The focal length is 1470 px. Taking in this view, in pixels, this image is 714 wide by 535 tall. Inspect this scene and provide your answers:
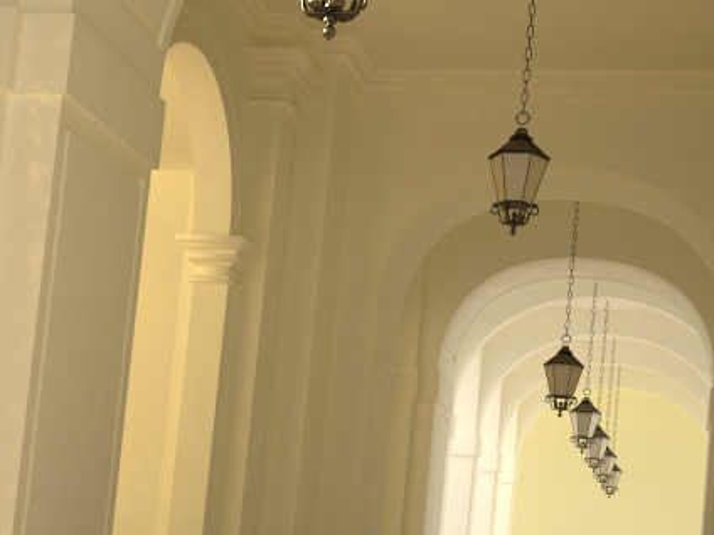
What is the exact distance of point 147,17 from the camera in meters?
8.87

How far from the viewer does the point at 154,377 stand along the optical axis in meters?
21.0

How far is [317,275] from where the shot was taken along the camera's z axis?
1510 cm

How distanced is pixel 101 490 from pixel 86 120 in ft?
6.98

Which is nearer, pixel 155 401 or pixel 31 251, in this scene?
pixel 31 251

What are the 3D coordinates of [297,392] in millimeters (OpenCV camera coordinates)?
(-606, 1273, 14886)

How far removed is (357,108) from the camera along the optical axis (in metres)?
16.5

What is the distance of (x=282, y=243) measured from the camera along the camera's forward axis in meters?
15.0

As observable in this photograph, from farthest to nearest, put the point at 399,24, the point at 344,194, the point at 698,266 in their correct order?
the point at 698,266
the point at 344,194
the point at 399,24

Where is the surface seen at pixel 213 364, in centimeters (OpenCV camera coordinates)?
(-137, 92, 1395)

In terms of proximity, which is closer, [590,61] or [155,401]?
[590,61]

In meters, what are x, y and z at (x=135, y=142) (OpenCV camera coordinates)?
(-1.30, -0.73, 8.68)

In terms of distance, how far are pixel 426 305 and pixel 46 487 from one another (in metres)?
13.1

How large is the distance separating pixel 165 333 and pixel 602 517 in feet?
74.9

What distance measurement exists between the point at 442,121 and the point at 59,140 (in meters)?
8.92

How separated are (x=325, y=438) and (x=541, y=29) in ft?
15.5

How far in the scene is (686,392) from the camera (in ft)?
118

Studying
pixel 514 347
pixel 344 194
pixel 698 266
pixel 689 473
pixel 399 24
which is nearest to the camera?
pixel 399 24

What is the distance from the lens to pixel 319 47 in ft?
50.6

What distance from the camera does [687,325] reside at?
2498cm

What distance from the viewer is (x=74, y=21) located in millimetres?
7759

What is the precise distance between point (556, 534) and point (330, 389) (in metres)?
26.7
